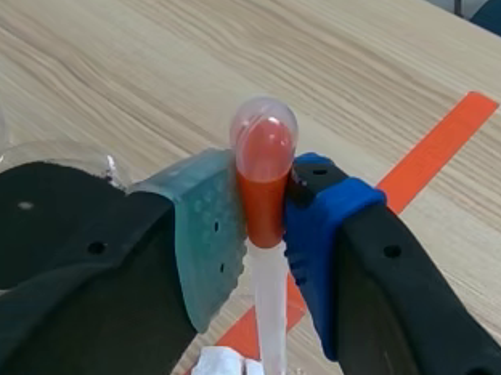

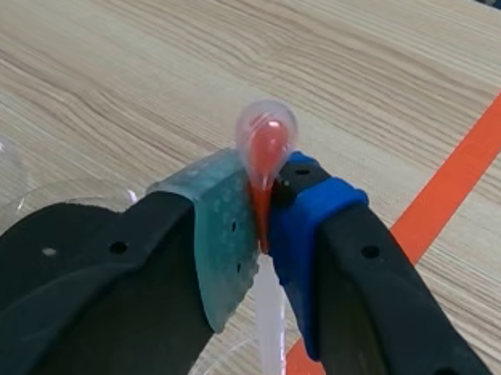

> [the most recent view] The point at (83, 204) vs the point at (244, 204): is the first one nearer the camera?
no
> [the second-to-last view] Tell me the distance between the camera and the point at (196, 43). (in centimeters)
Looking through the camera, the point at (196, 43) is about 40.4 centimeters away.
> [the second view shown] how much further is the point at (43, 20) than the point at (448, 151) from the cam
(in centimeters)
Measured from the camera, the point at (43, 20) sits behind the point at (448, 151) by 11.3 centimeters.
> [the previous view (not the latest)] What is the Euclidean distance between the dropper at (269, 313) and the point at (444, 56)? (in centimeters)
Measured in 3D, the distance from the dropper at (269, 313) to the point at (444, 56) is 29.6 centimeters.
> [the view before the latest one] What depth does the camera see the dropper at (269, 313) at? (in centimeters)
The estimated depth of the dropper at (269, 313) from the camera is 14.6 centimeters.
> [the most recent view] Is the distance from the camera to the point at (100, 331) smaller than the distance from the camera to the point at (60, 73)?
yes
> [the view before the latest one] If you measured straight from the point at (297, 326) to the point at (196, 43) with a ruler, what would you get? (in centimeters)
The point at (196, 43) lies at a distance from the point at (297, 326) of about 20.5 centimeters.
